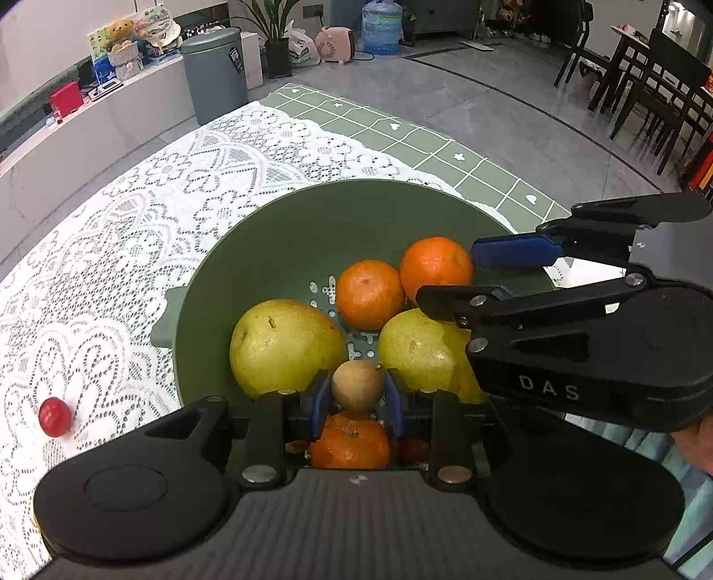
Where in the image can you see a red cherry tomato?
(55, 417)

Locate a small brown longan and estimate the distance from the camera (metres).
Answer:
[357,386], 0.143 metres

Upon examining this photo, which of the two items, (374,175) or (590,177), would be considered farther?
(590,177)

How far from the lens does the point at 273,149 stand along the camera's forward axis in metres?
0.361

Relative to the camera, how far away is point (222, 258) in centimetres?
16.9

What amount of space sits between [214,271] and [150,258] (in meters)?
0.156

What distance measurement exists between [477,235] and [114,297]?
302 millimetres

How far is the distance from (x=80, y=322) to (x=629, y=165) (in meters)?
2.247

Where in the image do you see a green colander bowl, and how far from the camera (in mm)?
[285,241], 203 mm

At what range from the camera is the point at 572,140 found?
4.364ft

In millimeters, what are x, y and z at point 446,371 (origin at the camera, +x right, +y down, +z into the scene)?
(44, 36, 158)

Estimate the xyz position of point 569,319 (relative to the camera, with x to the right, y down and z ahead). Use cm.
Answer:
(7.0, 0.7, 9.3)

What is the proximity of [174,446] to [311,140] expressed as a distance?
38.4 centimetres

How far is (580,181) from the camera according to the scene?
1.114 metres

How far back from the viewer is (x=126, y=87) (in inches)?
34.89

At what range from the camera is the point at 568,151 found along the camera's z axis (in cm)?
125.2

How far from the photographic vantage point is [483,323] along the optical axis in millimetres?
117

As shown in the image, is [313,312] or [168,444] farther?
[313,312]

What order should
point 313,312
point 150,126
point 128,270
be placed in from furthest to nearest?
point 150,126, point 128,270, point 313,312

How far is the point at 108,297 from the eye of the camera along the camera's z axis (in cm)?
24.1
